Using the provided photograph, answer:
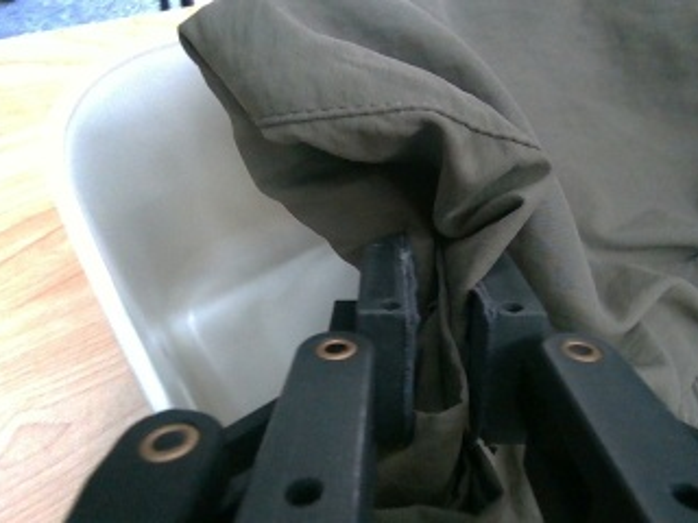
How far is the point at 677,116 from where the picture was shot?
173 millimetres

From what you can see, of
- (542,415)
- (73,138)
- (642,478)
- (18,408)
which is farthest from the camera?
(18,408)

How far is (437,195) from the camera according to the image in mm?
94

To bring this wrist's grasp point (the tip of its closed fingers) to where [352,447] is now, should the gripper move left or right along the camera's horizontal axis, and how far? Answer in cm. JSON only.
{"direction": "left", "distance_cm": 1.8}

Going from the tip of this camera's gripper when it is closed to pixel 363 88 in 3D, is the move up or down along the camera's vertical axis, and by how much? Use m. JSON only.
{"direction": "up", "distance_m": 0.039}

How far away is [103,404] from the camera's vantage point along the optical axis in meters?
0.166

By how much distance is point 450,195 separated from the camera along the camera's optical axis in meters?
0.091

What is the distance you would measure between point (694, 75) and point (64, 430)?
0.255m

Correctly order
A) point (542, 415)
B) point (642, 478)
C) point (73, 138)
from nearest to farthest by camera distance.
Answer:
1. point (642, 478)
2. point (542, 415)
3. point (73, 138)

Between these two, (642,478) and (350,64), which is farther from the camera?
(350,64)

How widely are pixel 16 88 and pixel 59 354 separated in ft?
0.450

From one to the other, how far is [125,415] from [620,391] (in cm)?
15.7

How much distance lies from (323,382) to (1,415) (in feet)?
0.485

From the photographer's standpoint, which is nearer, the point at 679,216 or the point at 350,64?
the point at 350,64

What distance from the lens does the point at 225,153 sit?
15.8 cm

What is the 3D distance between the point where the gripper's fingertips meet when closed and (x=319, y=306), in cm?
8.1

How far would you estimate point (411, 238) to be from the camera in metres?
0.101

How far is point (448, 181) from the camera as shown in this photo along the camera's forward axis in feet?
0.294

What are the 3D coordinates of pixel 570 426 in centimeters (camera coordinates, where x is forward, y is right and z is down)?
(5.9, 2.9, 2.1)

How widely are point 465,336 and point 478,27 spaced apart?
0.139 m

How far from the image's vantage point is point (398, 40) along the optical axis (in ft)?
0.318

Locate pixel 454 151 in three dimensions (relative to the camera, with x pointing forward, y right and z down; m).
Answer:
(0.086, 0.020, -0.020)

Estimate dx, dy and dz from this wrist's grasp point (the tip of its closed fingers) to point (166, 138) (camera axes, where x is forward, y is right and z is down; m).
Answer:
(0.014, -0.066, -0.040)

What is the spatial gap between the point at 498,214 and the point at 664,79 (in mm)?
134

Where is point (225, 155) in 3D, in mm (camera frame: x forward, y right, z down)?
(159, -40, -35)

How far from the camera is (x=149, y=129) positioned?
0.117 metres

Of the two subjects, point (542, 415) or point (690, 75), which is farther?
point (690, 75)
